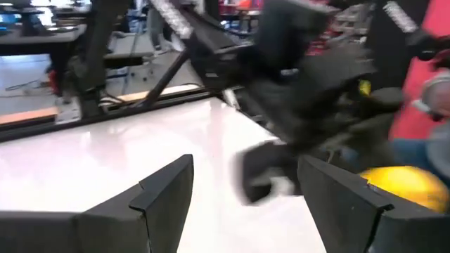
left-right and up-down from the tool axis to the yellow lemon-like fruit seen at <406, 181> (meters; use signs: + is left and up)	[-0.129, -0.043]
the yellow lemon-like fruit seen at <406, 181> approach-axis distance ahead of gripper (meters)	0.054
